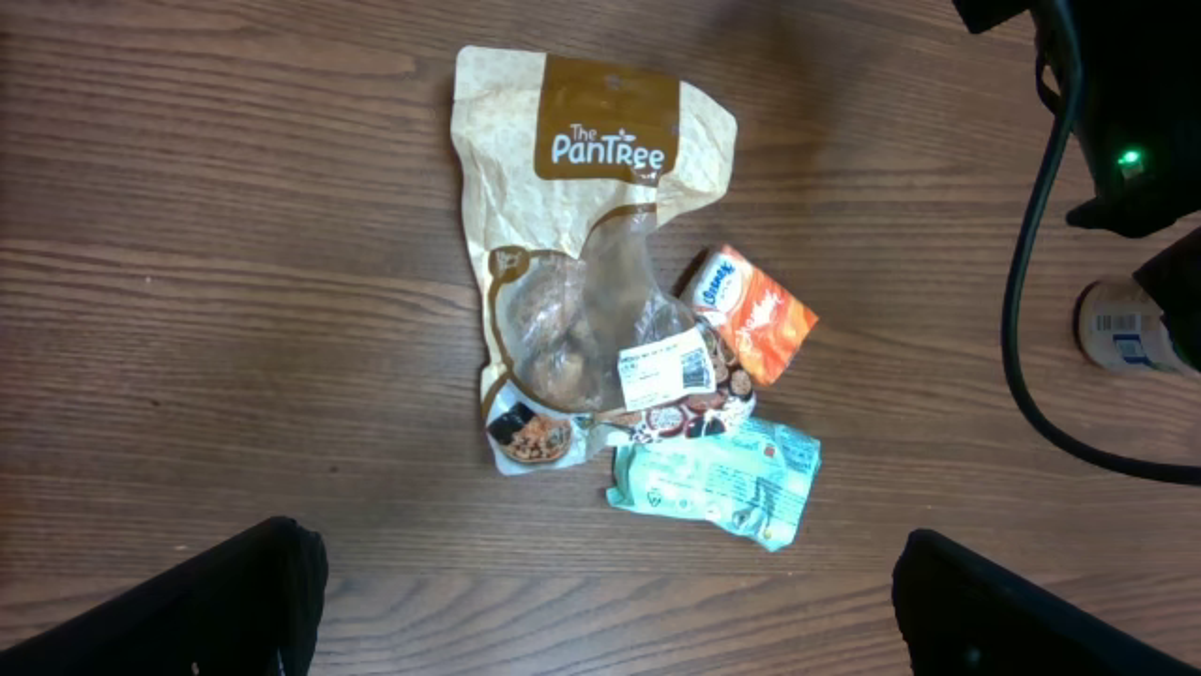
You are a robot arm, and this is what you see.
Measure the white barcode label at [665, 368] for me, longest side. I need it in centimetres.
4.6 centimetres
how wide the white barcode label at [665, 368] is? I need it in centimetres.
3.1 centimetres
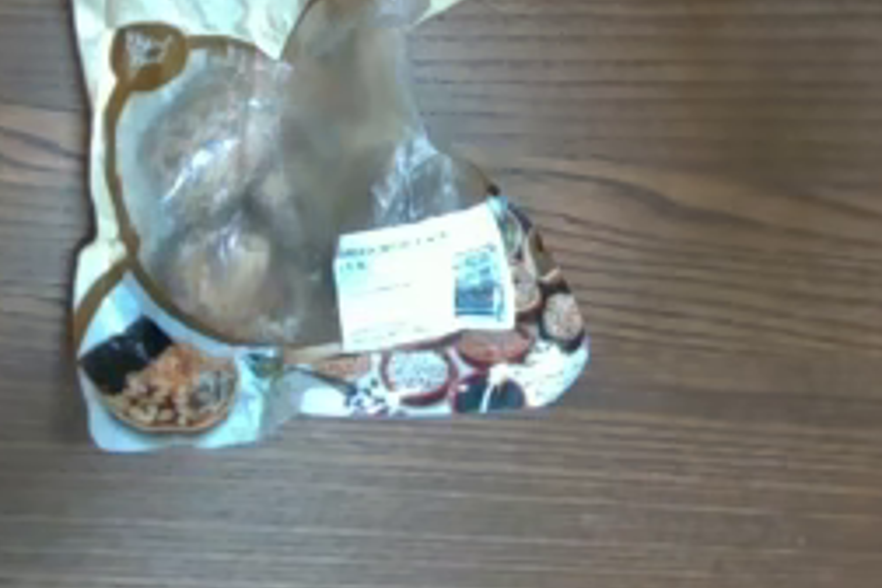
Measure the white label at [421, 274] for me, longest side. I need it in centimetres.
4.6 centimetres
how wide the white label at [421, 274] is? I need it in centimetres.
3.2 centimetres
